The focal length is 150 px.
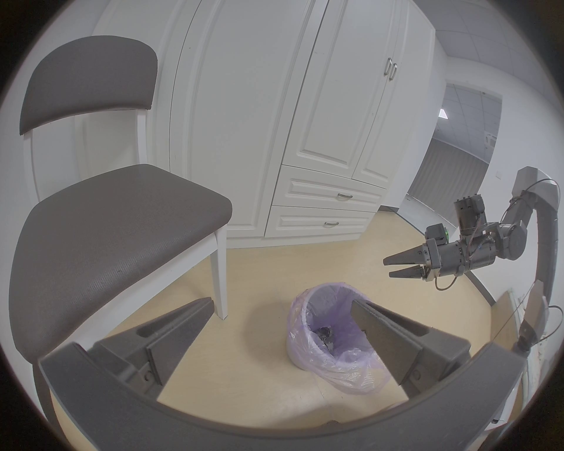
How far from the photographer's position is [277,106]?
0.43 metres

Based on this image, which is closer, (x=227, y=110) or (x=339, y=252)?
(x=227, y=110)

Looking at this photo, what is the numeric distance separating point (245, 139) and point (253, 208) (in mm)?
281

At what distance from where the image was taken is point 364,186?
2.583 ft

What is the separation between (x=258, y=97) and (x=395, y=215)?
2.58 meters

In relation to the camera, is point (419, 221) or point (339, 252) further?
point (419, 221)

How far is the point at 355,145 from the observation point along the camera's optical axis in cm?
61.6

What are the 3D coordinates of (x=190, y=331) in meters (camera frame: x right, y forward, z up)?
(-0.049, 0.064, -0.057)

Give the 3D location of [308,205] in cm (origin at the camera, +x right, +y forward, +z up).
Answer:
(13.5, 73.3, 10.3)

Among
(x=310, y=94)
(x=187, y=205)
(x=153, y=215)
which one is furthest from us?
(x=310, y=94)

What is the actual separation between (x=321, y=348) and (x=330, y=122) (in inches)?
28.49

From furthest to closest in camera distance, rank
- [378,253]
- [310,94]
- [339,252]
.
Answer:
1. [378,253]
2. [339,252]
3. [310,94]

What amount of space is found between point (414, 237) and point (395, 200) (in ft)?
2.28

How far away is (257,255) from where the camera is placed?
768mm

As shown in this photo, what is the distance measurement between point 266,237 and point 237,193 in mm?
295

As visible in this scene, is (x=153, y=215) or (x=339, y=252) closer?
(x=153, y=215)

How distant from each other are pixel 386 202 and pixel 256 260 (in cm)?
209.8

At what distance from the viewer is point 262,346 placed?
0.42 metres

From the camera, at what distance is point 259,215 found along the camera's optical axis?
67.3 cm

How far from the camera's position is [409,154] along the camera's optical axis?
1.53 metres

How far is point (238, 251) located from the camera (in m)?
0.76

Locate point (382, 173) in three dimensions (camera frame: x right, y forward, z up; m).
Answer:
(0.611, 0.782, 0.316)

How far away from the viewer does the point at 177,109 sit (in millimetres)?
328
